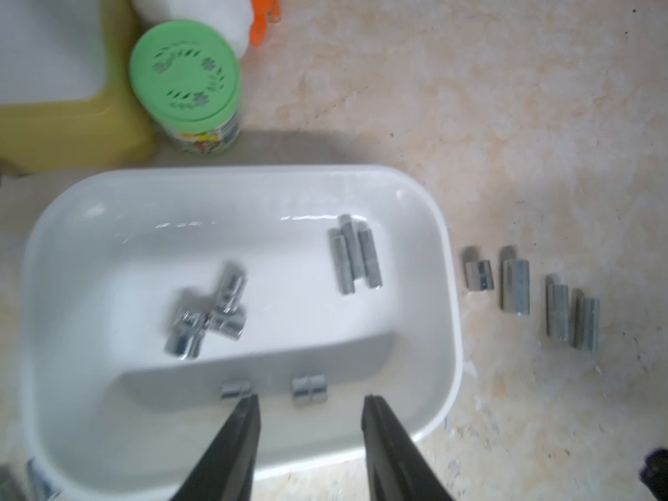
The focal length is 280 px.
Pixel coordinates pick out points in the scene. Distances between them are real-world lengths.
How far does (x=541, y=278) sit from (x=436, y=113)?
0.600 ft

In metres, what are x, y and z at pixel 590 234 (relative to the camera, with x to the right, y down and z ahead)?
(0.265, -0.016, 0.306)

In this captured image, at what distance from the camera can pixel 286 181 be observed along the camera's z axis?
7.01 inches

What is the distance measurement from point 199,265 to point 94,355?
87 millimetres

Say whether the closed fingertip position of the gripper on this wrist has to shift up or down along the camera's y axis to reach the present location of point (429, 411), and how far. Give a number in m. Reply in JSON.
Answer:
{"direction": "down", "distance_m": 0.047}

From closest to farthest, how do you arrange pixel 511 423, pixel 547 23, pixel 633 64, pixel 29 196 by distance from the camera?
pixel 29 196 < pixel 511 423 < pixel 547 23 < pixel 633 64

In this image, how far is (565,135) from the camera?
12.35 inches

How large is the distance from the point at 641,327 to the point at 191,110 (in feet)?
1.501

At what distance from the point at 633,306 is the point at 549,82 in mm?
238

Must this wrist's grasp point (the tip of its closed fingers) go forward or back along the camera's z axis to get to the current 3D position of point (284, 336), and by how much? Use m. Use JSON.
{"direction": "forward", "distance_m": 0.124}

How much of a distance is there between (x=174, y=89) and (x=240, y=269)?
0.399 feet

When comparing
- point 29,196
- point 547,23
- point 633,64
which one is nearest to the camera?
point 29,196

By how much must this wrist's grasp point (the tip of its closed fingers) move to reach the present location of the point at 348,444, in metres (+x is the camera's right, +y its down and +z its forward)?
(0.014, 0.057, 0.072)

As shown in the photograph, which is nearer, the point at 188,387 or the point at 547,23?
the point at 188,387

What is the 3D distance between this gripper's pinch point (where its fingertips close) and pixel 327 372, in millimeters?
136

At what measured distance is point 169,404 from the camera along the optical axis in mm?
195

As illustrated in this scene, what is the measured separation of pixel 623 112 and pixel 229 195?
44.1cm

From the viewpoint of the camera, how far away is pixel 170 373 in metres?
0.197

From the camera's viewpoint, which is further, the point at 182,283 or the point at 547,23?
the point at 547,23

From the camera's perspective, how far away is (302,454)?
0.161m

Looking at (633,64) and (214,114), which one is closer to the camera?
(214,114)

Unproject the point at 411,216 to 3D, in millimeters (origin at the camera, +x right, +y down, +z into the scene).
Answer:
(57, -24, 213)

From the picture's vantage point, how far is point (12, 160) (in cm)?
17.1

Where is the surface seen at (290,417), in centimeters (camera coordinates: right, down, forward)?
(-3.3, 11.7, 20.8)

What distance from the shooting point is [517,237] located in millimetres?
285

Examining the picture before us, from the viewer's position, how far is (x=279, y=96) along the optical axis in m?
0.243

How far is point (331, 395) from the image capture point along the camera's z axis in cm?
22.4
